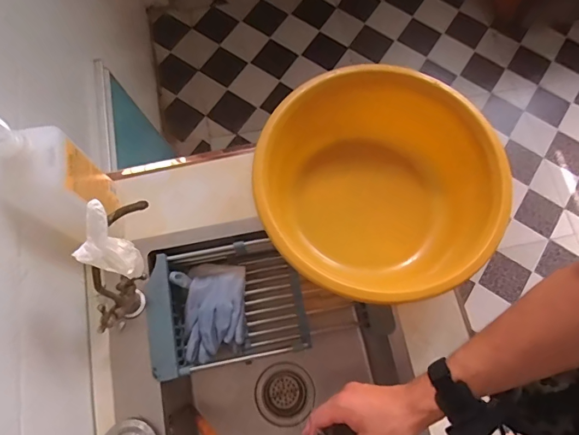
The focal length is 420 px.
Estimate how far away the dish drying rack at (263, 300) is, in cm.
70.3
